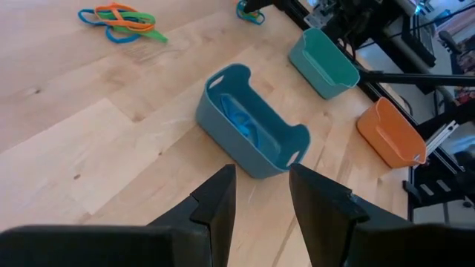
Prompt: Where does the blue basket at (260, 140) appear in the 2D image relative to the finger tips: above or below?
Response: In the 2D image, the blue basket at (260, 140) is above the finger tips.

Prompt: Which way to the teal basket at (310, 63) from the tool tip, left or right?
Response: Right for the teal basket at (310, 63).

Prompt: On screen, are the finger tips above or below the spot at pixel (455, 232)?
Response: In the photo, the finger tips are above the spot at pixel (455, 232).

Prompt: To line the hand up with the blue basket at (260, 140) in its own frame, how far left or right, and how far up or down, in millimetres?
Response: Move the gripper 20 millimeters right and 77 millimeters down.

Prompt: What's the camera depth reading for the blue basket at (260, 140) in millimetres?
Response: It's about 368 millimeters away.

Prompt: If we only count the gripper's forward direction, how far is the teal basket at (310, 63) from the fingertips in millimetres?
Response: Looks like 423 millimeters.

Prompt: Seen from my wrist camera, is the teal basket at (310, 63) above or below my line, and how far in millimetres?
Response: 27 millimeters up.

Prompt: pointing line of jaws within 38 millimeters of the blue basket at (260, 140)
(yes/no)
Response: No.

